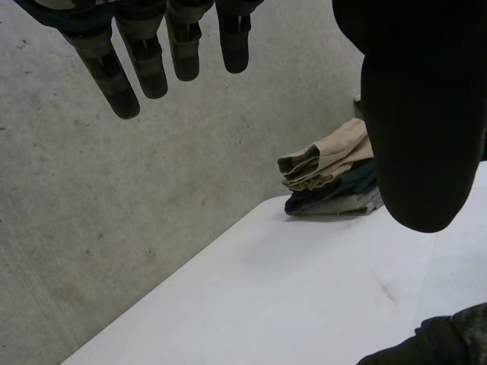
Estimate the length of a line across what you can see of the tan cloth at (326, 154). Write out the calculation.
Actual span: about 4.9 cm
Edge pixels: (319, 141), (331, 164)
Span in the image = sqrt((331 - 319)^2 + (164 - 141)^2) = 26 px
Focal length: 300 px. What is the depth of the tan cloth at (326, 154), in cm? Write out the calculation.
Distance from the camera = focal length * actual span / span in the image = 300 * 4.9 / 26 = 56.5 cm
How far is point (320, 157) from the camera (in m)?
0.542
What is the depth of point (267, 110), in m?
1.091
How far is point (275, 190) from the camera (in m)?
1.051
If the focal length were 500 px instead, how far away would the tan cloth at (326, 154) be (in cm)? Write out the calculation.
Distance from the camera = focal length * actual span / span in the image = 500 * 4.9 / 26 = 94.2 cm
